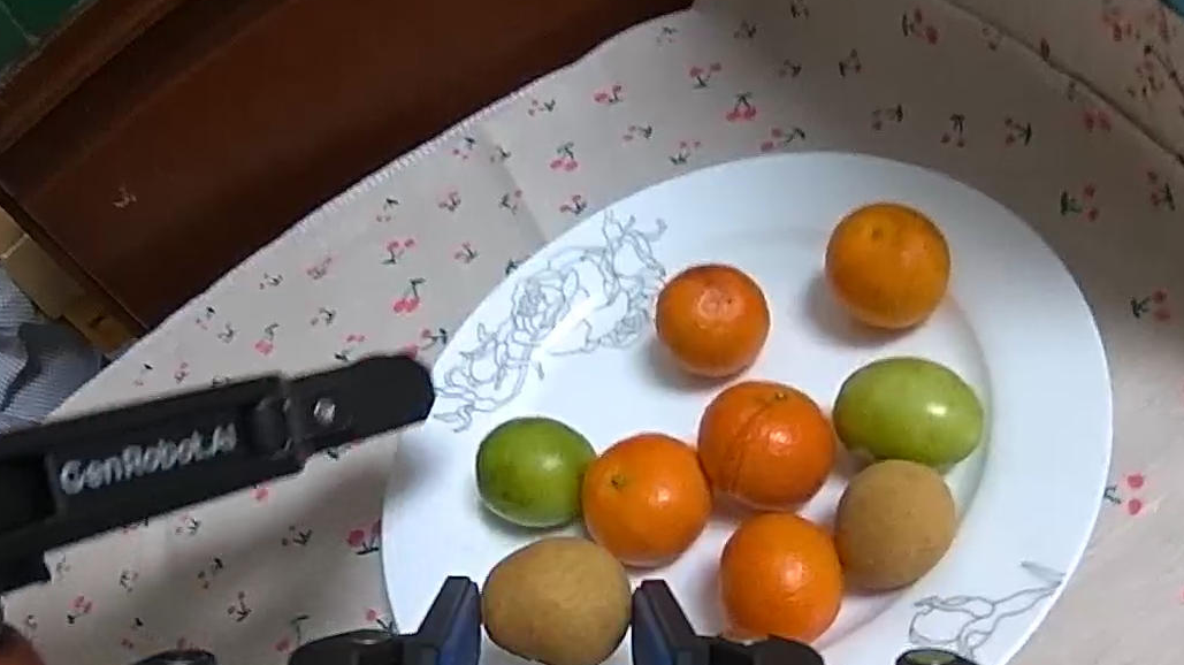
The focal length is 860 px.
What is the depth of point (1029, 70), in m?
0.215
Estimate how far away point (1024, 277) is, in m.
0.199
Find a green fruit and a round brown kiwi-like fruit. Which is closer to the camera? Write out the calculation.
Green fruit: pixel (527, 467), depth ≈ 21.9 cm
Round brown kiwi-like fruit: pixel (552, 602), depth ≈ 14.1 cm
Compare the depths: 14.1 < 21.9
Answer: round brown kiwi-like fruit
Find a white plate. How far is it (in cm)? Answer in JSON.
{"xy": [559, 343], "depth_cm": 27.6}
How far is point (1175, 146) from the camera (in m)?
0.167
